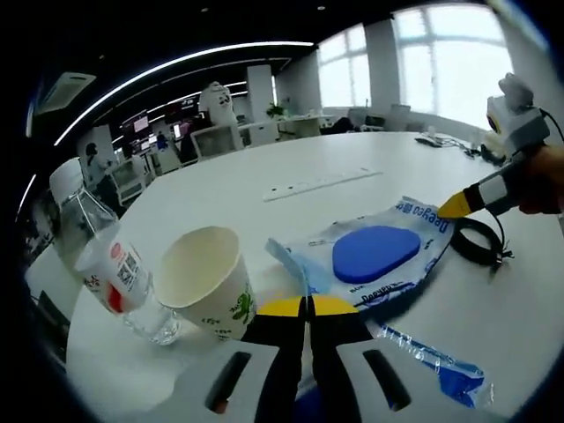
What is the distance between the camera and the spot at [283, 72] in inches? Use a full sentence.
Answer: The spot at [283, 72] appears at a camera distance of 198.6 in.
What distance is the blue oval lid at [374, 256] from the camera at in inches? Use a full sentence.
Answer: The distance between the lens and the blue oval lid at [374, 256] is 6.5 in.
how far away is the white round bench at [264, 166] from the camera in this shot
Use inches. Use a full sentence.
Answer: Along the camera's viewing axis, the white round bench at [264, 166] is 20.9 in out.
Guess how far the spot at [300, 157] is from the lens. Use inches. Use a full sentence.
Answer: Relative to the camera, the spot at [300, 157] sits at a depth of 22.8 in.
